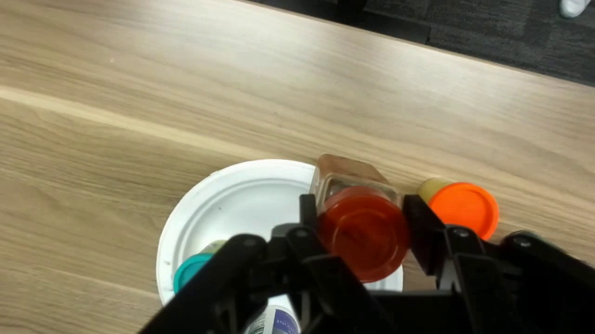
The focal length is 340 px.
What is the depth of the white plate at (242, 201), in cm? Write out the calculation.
Real size ≈ 16.0 cm
Edges: (156, 258), (308, 164)
Size in the image = √((308 − 156)² + (258 − 164)²) = 179 px
Distance from the camera = focal length × real size ÷ size in the image = 340 × 16.0 ÷ 179 = 30.4 cm
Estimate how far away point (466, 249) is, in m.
0.114
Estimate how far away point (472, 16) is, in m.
1.292
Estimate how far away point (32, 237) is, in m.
0.326
